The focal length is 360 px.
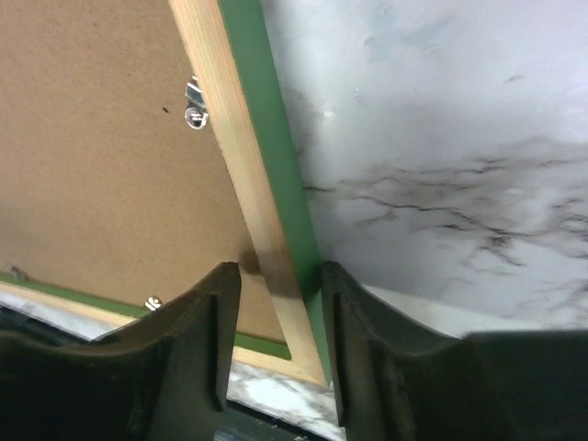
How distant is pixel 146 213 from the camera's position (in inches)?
6.61

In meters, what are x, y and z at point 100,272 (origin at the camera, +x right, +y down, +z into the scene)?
(-0.122, 0.031, 0.223)

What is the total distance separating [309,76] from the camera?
0.354 feet

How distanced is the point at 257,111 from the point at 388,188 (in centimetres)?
4.8

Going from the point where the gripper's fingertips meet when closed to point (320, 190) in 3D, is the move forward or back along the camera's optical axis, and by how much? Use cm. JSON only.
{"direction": "back", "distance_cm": 1.8}

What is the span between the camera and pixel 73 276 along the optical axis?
24.5 cm

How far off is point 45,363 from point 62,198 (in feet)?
0.617

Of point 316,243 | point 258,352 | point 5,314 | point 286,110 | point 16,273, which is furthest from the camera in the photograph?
point 5,314

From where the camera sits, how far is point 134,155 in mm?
150

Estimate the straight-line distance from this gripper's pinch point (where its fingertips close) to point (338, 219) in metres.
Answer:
0.034

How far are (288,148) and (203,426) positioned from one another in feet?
0.276

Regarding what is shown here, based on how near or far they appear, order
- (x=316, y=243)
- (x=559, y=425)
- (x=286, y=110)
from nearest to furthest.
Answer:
(x=559, y=425) → (x=286, y=110) → (x=316, y=243)

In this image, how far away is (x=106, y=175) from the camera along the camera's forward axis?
6.52 inches

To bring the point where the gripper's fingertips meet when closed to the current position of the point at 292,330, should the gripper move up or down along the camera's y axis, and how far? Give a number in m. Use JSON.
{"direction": "down", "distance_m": 0.025}

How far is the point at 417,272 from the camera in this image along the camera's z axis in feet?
0.437

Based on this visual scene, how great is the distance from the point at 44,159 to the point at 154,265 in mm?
77

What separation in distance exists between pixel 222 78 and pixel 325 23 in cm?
3.2

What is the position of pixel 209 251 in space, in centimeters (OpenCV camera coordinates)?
(-3.9, 1.3, 16.3)

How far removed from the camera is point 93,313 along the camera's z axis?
0.249 meters

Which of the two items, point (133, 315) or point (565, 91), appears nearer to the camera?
point (565, 91)

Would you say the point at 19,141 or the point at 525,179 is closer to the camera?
the point at 525,179

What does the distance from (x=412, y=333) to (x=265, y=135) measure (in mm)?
69

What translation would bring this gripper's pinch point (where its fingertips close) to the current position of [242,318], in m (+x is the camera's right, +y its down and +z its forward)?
(-0.021, 0.029, 0.033)

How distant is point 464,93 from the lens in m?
0.093

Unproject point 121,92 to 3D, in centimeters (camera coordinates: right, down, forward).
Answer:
(-6.5, -4.8, 13.3)

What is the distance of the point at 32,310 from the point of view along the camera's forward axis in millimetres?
373
